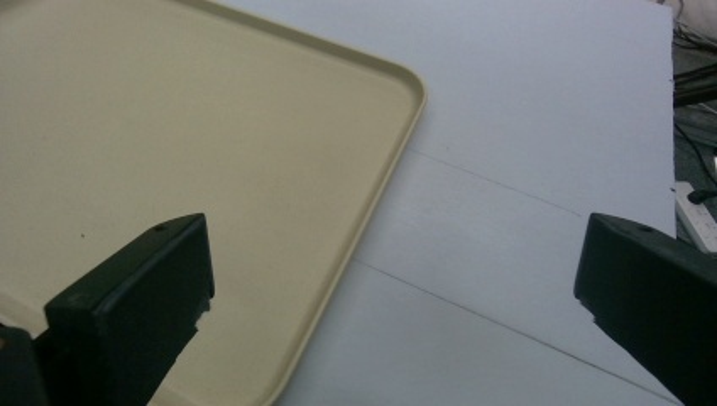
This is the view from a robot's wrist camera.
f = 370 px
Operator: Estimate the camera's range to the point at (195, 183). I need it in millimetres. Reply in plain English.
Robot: Its depth is about 241 mm.
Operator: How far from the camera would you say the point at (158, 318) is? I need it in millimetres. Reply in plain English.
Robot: Close to 68 mm.
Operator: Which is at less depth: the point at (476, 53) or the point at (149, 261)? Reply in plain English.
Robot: I'd say the point at (149, 261).
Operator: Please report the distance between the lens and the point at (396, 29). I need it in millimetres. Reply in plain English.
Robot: Close to 333 mm.
